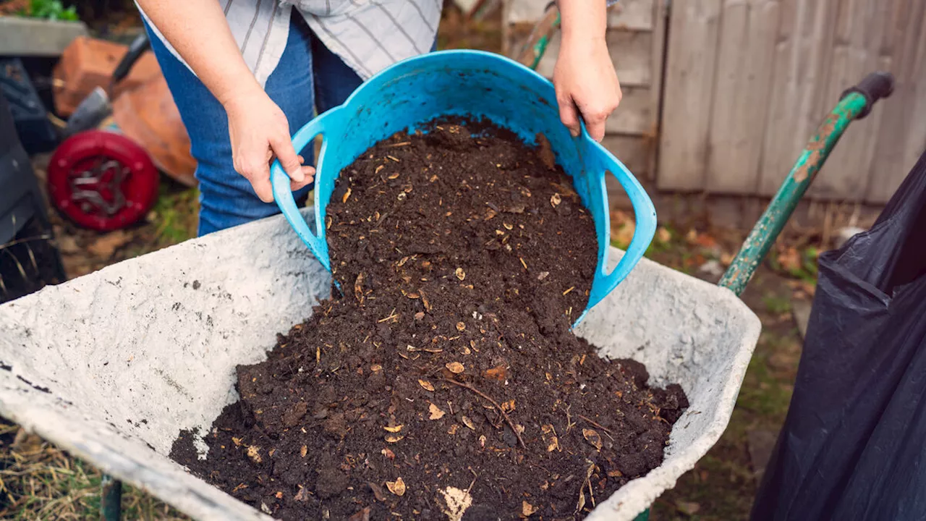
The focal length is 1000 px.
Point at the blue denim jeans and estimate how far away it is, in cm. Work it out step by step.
Position in the image: (211, 129)
Edges: (198, 231), (323, 43)
Size in pixels = sqrt((323 - 198)^2 + (231 - 43)^2) = 226 px
Real size ≈ 32.4 cm
Depth = focal length * real size / size in pixels = 1000 * 32.4 / 226 = 143.4 cm
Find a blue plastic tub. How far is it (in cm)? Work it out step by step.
Position in the image: (470, 100)
Edges: (312, 119), (642, 189)
Size in pixels = sqrt((642 - 312)^2 + (189 - 119)^2) = 337 px
Real size ≈ 46.6 cm
Depth = focal length * real size / size in pixels = 1000 * 46.6 / 337 = 138.3 cm
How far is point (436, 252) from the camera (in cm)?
130.5
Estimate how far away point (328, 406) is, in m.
1.19
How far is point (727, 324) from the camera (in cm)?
127.3
